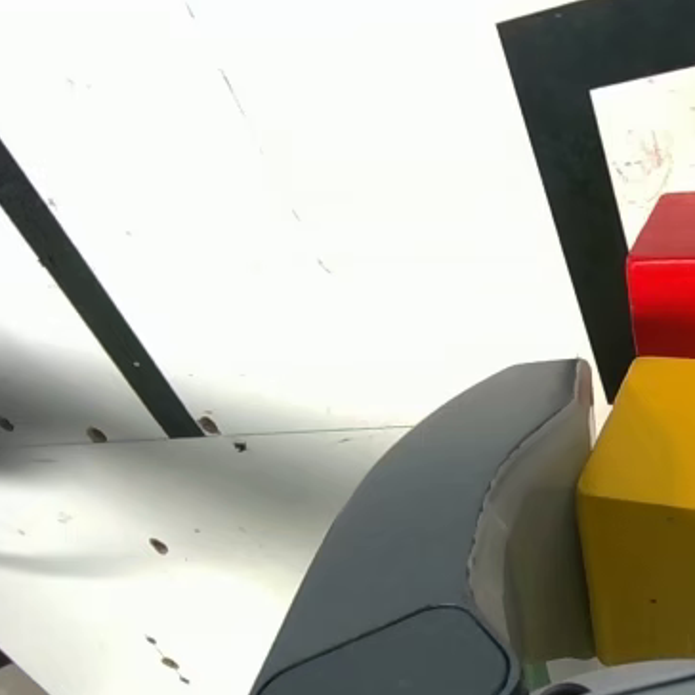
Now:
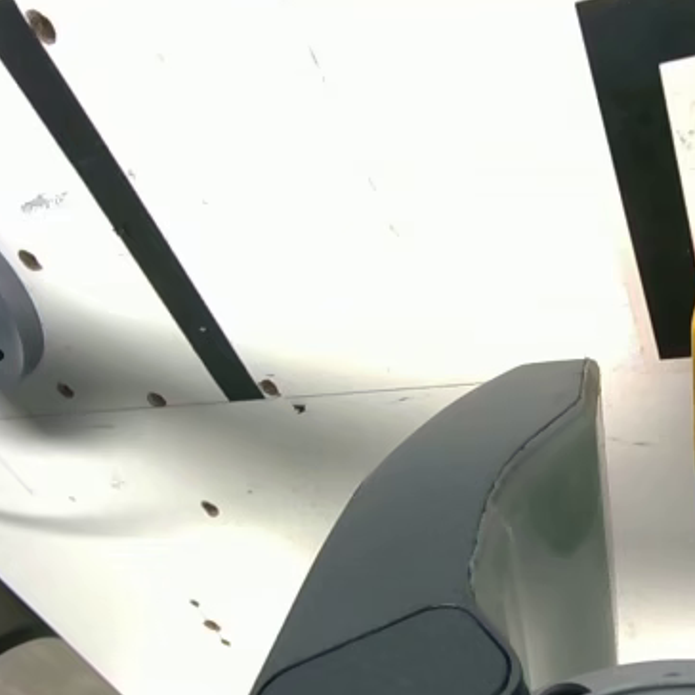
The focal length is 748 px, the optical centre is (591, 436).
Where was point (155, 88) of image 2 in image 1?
[68, 114]
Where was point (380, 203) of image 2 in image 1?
[307, 236]
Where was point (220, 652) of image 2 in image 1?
[180, 689]
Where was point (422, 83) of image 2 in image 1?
[342, 109]
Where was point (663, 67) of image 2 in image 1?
[594, 94]
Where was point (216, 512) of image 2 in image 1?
[165, 550]
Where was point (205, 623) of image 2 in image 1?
[163, 660]
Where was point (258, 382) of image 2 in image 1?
[197, 419]
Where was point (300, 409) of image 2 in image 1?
[241, 448]
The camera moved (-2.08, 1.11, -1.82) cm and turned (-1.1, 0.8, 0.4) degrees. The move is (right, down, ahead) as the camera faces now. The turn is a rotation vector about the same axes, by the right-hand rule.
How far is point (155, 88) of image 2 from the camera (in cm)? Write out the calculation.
Same point in image 1: (68, 114)
Lens distortion: too large to triangulate
Estimated depth ≈ 23.0 cm
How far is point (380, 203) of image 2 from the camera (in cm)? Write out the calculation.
Same point in image 1: (307, 236)
Lens distortion: small
Corrected for the turn = (307, 236) rotated by (1.1, -0.8, -0.4) degrees = (292, 221)
Disparity in x = 292 - 380 = -88 px
Pixels from centre = 292 - 591 = -299 px
Depth = (focal length * move right - pixels from centre * move ahead) / disparity = (748 * (-2.08) - (-299) * (-1.82)) / (-88) = (-1555.84 - 544.18) / (-88) = -2100.02 / (-88) = 23.9 cm
